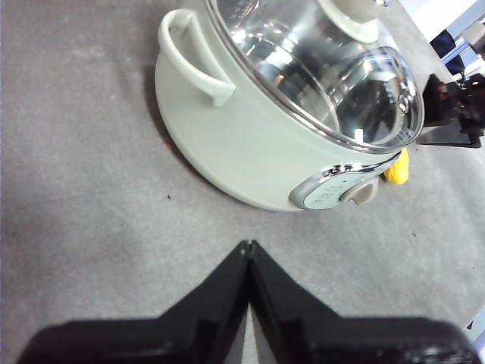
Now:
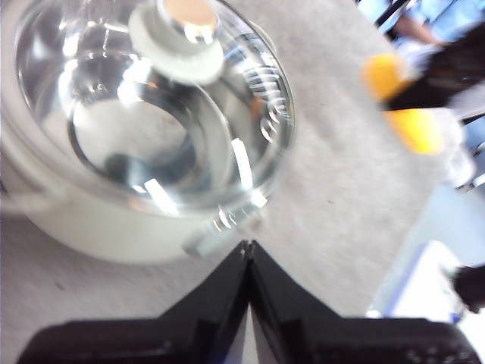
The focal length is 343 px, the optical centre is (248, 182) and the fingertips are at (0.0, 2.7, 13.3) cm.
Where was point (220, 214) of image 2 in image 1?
[342, 161]
